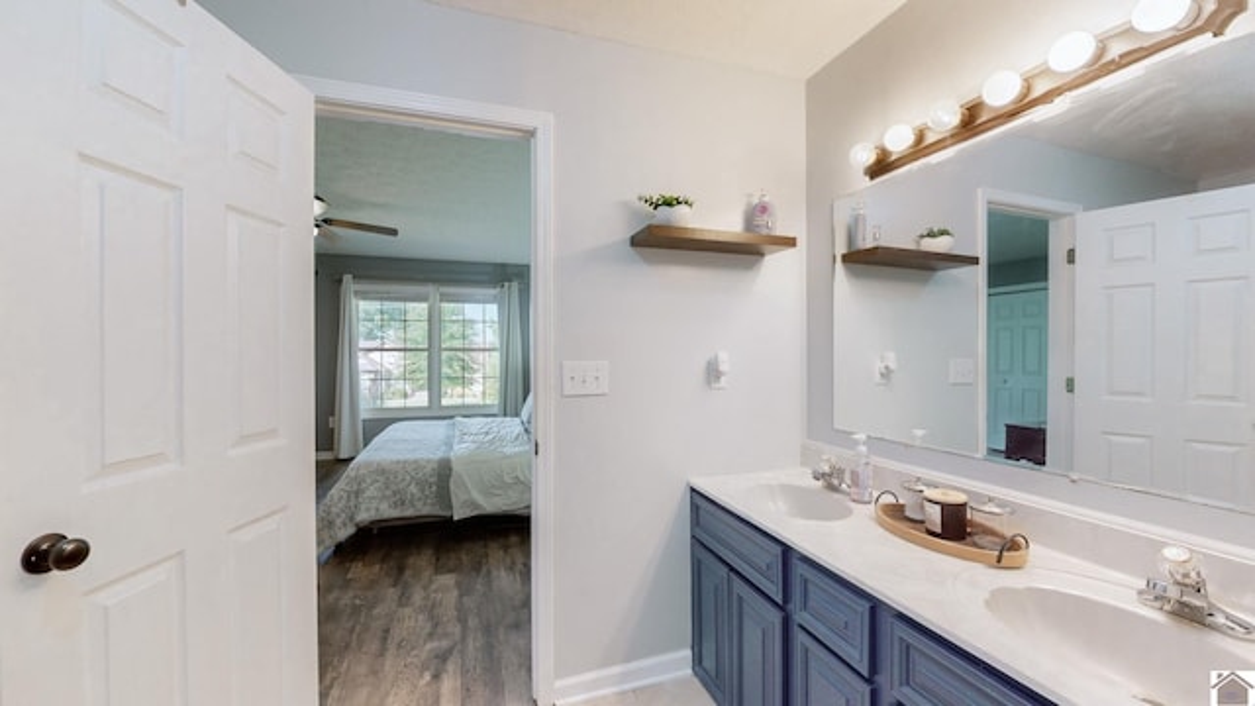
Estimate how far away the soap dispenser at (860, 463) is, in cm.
161.3
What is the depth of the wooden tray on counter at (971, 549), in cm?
119.4
